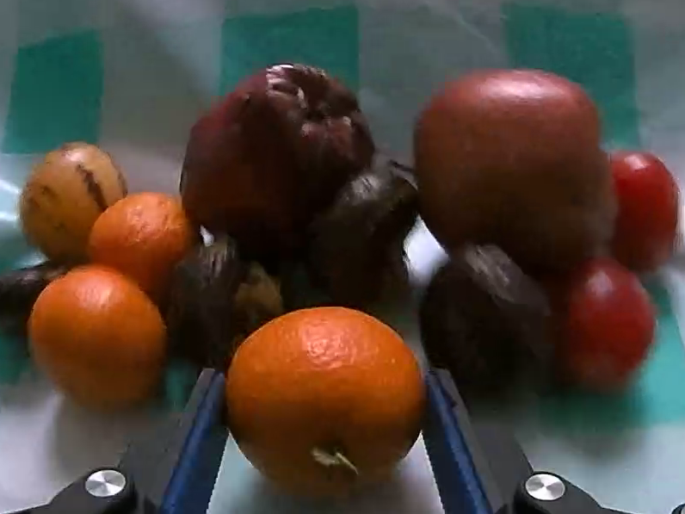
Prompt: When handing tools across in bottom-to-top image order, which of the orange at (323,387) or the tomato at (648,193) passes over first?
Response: The orange

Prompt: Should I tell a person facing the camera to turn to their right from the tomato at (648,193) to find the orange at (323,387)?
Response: Yes

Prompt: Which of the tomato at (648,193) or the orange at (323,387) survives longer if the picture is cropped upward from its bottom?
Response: The tomato

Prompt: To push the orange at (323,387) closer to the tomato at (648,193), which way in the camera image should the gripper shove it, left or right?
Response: Right

